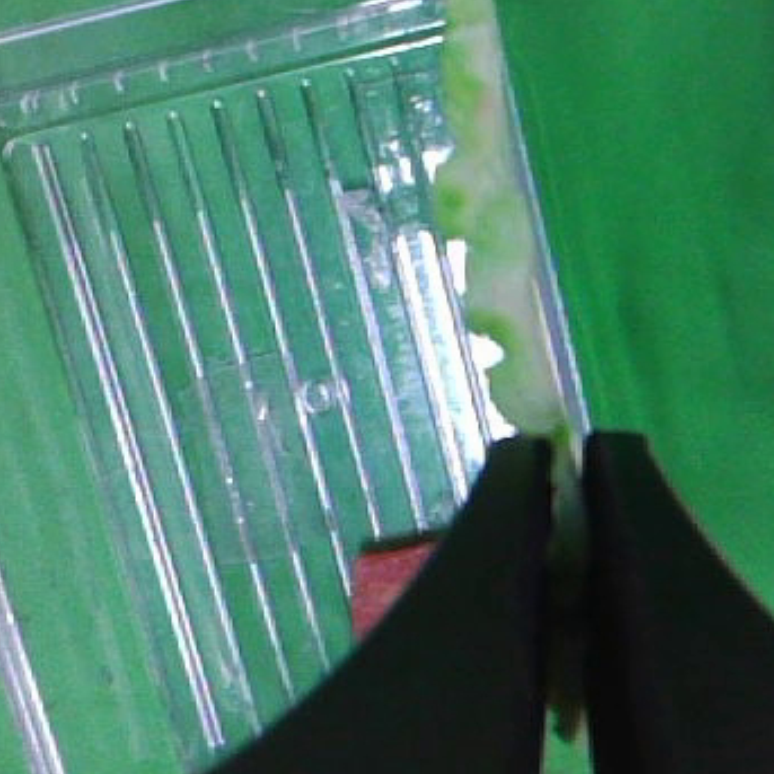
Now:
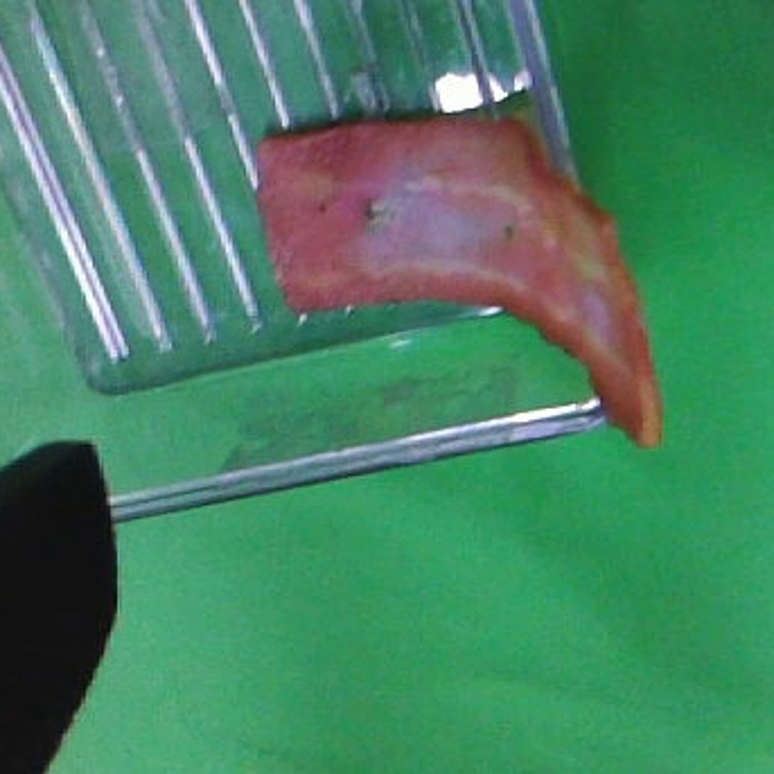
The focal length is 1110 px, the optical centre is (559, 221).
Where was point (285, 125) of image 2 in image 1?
[378, 541]
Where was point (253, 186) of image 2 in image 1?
[347, 595]
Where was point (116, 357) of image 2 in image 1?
[213, 746]
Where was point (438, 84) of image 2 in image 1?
hidden
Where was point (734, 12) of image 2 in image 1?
[759, 447]
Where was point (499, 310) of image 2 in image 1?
hidden
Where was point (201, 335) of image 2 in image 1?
hidden
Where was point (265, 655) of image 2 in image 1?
out of view
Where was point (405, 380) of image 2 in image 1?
hidden
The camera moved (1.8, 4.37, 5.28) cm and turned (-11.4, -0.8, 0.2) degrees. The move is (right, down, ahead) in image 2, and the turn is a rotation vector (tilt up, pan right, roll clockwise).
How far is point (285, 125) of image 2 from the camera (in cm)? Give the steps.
Same point in image 1: (378, 541)
Lens distortion: small
Corrected for the turn = (378, 541) rotated by (11.4, 0.8, -0.2) degrees = (401, 312)
Parallax in y = 312 - 125 = 187 px
Pixels from centre = 312 - 221 = 91 px
Depth = (focal length * move down - pixels from centre * move ahead) / parallax = (1110 * 4.37 - 91 * 5.28) / 187 = (4850.7 - 480.48) / 187 = 4370.22 / 187 = 23.4 cm
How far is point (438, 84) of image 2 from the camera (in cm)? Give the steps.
Same point in image 1: hidden, so can't triangulate
Depth by eye: about 23.7 cm
